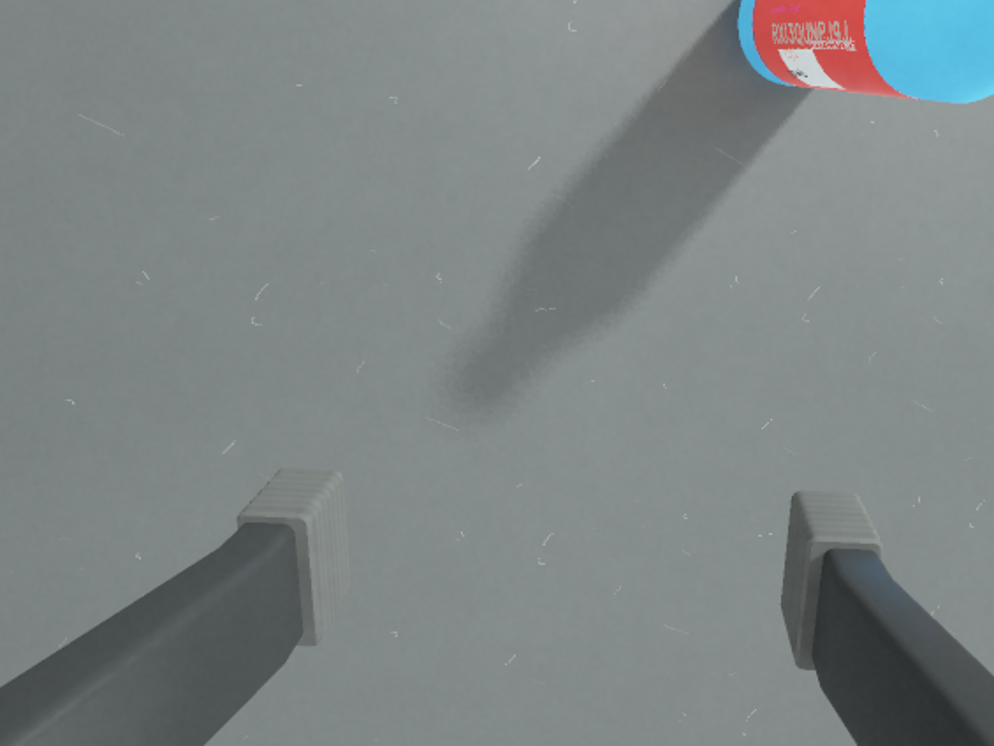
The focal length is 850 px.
<question>How far do I shift left or right to line up with the bottle?</question>
<answer>Right by 4 inches.</answer>
<question>Is the spot at pixel (546, 14) less than 5 inches from where the fingers end? Write 1 for yes and 0 for no.</question>
<answer>0</answer>
<question>Lateral offset direction of the spot at pixel (533, 150) relative to the TCP: left or right?</question>
<answer>Left.</answer>
